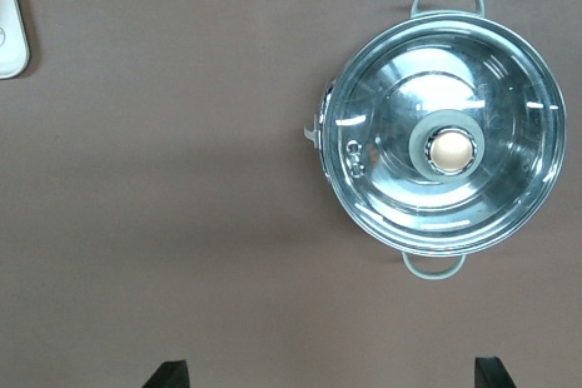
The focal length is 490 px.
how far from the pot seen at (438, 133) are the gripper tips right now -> 305 millimeters.
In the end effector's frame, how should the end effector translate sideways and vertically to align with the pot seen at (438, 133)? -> Right: 80 millimeters; up: 79 millimeters.
